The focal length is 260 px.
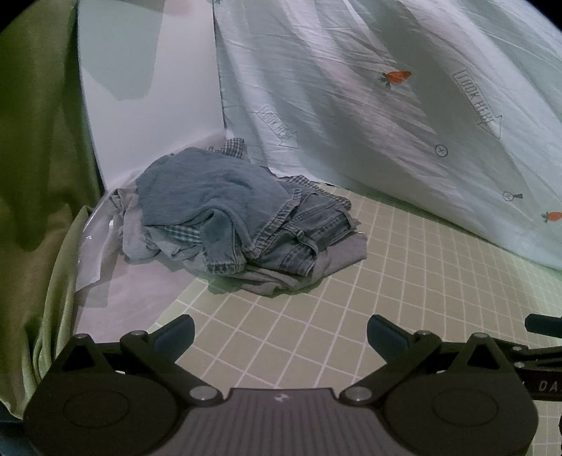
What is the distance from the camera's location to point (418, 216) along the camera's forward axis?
1.824 feet

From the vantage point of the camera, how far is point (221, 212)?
35.3 centimetres

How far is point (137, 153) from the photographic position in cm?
50.3

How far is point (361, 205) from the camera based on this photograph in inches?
22.71

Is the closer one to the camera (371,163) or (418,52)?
(418,52)

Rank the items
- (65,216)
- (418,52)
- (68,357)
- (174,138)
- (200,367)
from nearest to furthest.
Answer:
(68,357), (200,367), (418,52), (65,216), (174,138)

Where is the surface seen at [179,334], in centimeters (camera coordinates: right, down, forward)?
(-4.6, 3.6, 11.6)

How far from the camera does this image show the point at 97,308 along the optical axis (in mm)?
335

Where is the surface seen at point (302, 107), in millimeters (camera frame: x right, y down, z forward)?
(61, -351, 546)

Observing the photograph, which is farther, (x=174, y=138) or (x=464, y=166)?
(x=174, y=138)

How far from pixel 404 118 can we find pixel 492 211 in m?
0.29

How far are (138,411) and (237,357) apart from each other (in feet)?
0.85

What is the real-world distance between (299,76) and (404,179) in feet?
1.09

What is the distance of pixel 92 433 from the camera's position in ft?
0.12

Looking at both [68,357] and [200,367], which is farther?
[200,367]

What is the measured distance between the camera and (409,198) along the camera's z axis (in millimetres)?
557

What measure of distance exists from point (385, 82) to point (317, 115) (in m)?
0.18

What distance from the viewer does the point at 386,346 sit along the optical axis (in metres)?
0.11

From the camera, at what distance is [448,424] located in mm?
41

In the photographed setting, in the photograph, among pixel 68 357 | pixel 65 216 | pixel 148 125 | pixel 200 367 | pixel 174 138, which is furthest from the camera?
pixel 174 138

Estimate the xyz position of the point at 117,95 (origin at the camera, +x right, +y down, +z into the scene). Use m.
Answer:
(-0.328, -0.334, 0.395)

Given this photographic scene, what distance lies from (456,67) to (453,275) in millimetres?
398

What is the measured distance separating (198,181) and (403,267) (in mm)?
385
